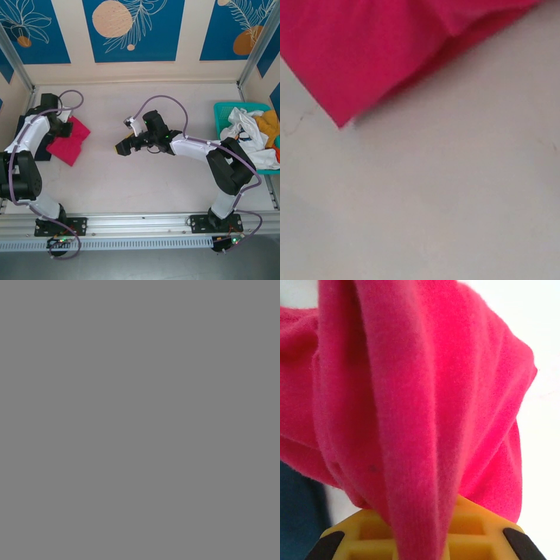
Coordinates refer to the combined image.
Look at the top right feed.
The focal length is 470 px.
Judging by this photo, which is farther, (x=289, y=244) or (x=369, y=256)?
(x=289, y=244)

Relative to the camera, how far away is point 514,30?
29.7 cm

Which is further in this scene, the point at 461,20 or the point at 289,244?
the point at 289,244

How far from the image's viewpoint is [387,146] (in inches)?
12.29

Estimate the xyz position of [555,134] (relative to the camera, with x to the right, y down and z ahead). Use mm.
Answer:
(71, -3, 245)

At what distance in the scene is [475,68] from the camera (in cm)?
30.1

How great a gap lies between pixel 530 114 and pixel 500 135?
2.1 centimetres

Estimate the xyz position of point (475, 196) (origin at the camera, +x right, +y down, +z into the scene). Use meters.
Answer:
(0.030, 0.031, 0.255)

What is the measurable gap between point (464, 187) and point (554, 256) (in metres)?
0.066

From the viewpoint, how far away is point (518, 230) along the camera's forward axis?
23.1 centimetres

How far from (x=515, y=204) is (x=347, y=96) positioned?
4.84 inches

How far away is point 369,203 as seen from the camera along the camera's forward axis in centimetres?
29.6

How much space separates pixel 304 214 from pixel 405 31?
0.148 meters

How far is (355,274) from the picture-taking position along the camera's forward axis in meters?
0.276

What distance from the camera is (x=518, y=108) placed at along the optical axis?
267 millimetres

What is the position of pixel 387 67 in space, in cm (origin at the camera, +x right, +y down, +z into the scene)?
(-1.9, -4.3, 27.7)

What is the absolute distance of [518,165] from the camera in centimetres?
24.9

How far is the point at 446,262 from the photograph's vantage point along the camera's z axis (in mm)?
245

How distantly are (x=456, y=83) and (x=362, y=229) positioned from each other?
0.111m
